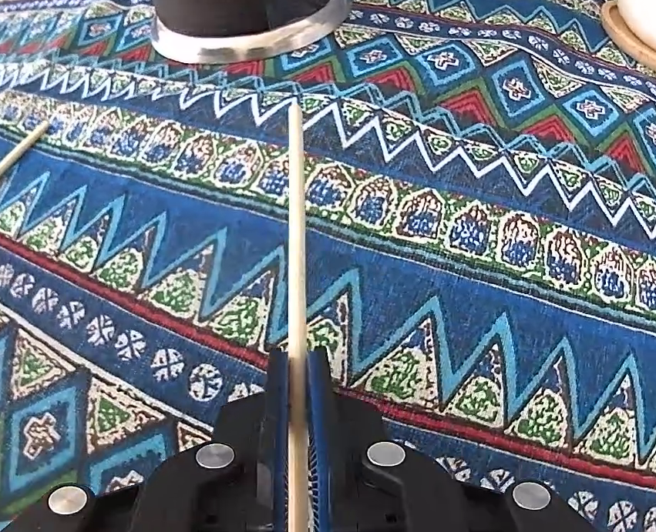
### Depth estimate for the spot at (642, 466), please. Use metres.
Roughly 0.111 metres from the viewpoint.

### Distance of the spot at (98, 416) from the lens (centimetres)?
It's roughly 12.9 centimetres from the lens.

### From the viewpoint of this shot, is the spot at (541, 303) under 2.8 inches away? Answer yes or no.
no

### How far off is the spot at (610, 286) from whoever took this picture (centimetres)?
14.4 centimetres, roughly.

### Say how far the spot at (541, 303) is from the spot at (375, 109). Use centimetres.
The distance is about 10.4 centimetres.

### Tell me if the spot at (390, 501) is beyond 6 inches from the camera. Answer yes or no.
no

